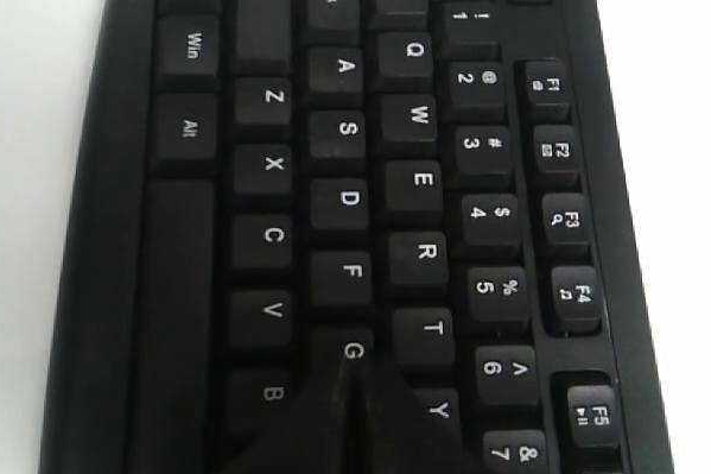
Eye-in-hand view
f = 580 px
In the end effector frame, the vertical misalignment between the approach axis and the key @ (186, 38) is 74 mm up.
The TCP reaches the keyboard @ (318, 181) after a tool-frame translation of 8 mm to the left, 41 mm up and 43 mm forward.
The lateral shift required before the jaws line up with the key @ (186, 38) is 43 mm to the left.
